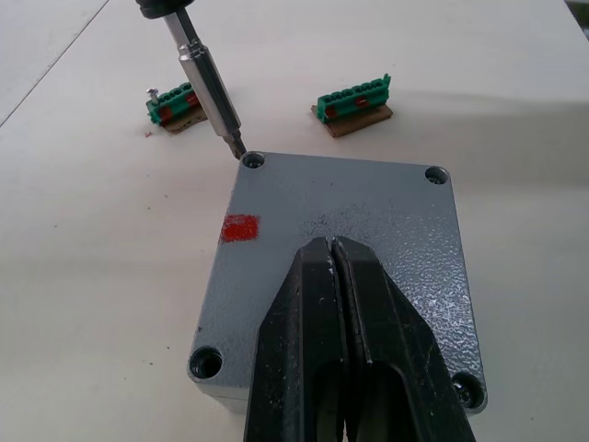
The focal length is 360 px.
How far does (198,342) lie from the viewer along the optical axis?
80 millimetres

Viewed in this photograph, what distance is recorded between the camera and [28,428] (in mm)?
109

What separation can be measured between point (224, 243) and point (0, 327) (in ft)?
0.329

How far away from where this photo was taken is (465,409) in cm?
7.6

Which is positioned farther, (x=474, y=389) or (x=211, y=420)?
(x=211, y=420)

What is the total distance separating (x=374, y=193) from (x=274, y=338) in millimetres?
63

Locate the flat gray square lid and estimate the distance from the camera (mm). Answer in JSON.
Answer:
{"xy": [346, 226], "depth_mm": 106}

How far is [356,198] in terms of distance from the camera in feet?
0.366

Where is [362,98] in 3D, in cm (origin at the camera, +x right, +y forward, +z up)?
(3.6, 19.3, 6.4)

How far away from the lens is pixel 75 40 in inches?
9.53

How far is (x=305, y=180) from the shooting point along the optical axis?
11.6 centimetres

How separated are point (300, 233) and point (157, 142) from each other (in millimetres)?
120

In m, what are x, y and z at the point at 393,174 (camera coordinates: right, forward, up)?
(0.032, 0.117, 0.014)

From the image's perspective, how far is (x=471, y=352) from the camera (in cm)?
8.4

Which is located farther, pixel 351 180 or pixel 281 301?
pixel 351 180

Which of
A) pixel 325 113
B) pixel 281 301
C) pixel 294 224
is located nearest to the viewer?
pixel 281 301

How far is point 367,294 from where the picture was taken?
66 mm

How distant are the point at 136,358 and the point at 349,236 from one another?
83 mm
